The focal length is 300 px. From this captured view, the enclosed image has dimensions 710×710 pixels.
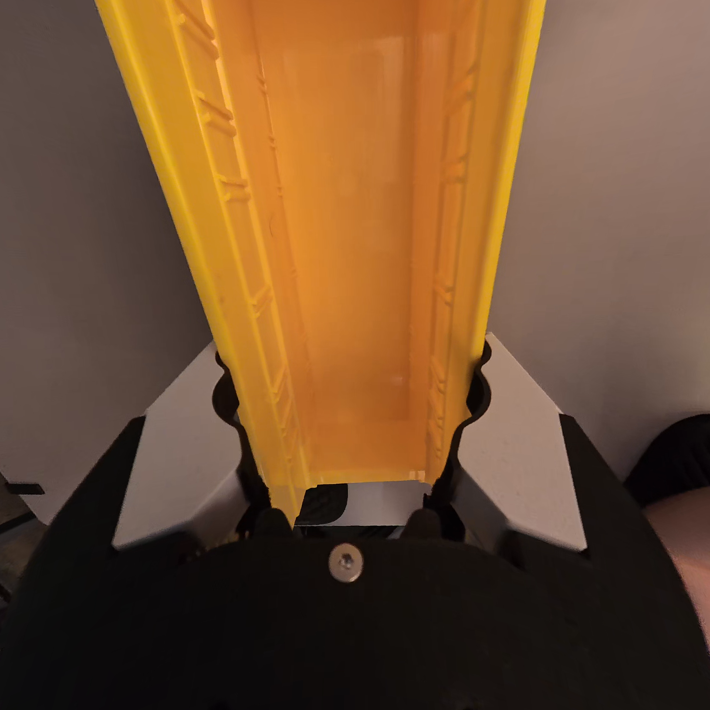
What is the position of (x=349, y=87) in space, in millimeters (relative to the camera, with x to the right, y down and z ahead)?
(-3, -138, 153)

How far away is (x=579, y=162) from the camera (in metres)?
0.24

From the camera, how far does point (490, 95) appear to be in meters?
0.09

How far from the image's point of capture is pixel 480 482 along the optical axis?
66 mm

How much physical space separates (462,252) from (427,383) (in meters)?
0.09

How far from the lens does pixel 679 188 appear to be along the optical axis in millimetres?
244

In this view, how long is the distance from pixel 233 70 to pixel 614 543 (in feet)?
0.62

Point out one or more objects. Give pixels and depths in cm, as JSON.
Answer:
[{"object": "yellow bin", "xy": [345, 192], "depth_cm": 17.6}]

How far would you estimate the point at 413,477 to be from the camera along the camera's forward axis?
21.6 centimetres

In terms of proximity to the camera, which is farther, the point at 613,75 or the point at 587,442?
the point at 613,75

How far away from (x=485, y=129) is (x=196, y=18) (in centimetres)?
10.0

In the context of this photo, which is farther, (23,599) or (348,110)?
(348,110)

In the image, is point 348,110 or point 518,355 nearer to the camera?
point 348,110

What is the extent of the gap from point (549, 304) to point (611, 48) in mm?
183

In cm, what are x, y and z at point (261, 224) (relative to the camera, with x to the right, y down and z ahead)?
(-4.4, -6.2, 14.1)

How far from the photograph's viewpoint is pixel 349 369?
232mm

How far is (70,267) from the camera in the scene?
272mm

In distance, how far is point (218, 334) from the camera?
0.11 metres
